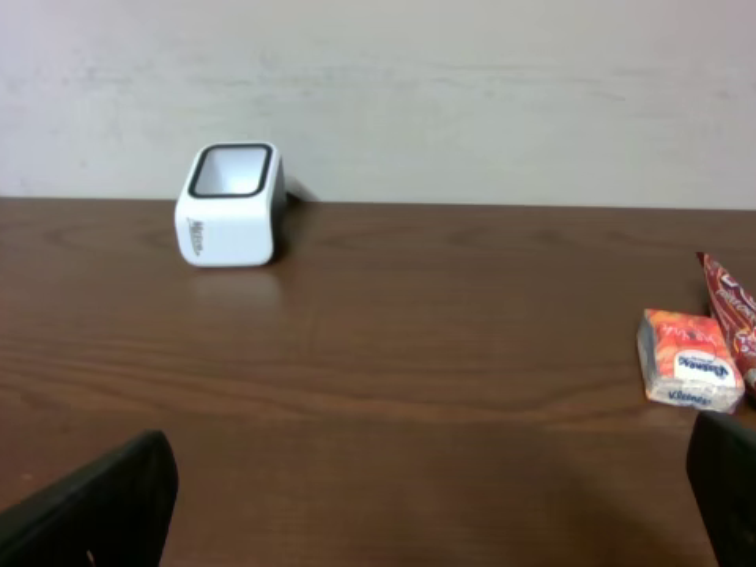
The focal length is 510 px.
Give the depth of the white barcode scanner relative to the camera. (in centimeters) Number only.
47
depth from camera for the small orange pack
(in centimeters) Number only.
32
Can you confirm the small orange pack lies to the right of the end effector? True or false?
true
Give the lateral move that would center the gripper on the white barcode scanner. (in centimeters) Number only. Use signs: + is right.
-17
